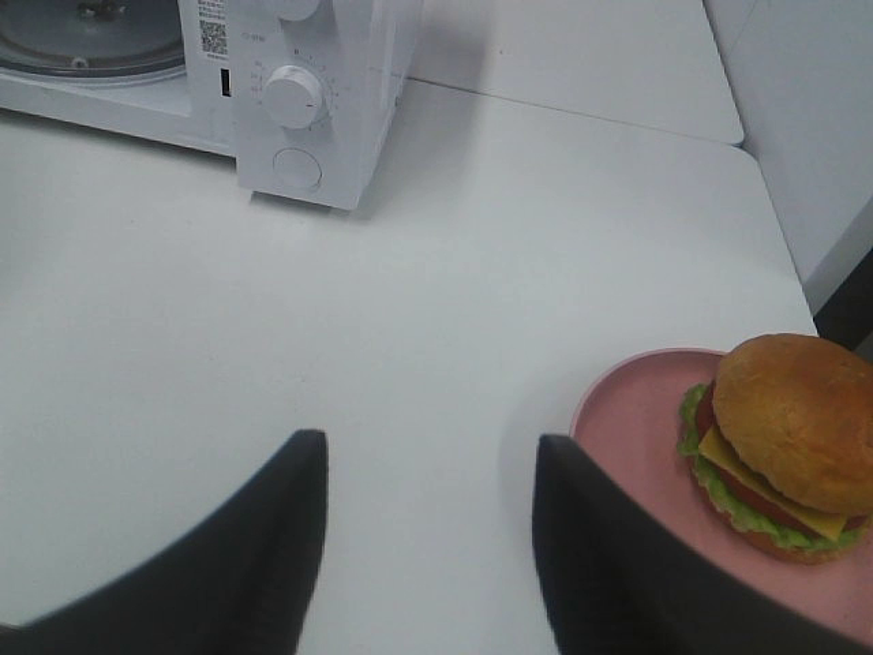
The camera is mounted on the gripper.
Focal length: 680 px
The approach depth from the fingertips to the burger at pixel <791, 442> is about 8.0 in.
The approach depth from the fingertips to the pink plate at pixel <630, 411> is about 10.9 in.
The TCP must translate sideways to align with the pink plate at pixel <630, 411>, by 5.1 in right.
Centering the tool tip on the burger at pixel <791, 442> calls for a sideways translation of 7.4 in right.
